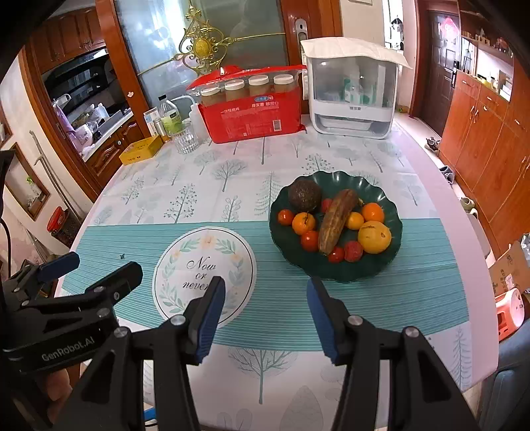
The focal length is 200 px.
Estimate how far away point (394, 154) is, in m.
0.461
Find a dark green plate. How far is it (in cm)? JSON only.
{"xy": [391, 252], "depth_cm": 27.8}
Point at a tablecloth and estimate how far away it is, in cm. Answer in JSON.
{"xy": [397, 291], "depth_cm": 26.2}
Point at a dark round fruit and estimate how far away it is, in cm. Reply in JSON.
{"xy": [304, 196], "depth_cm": 33.5}
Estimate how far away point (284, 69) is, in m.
0.413
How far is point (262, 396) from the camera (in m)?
0.206
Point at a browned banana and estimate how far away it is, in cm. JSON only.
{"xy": [336, 222], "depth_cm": 28.9}
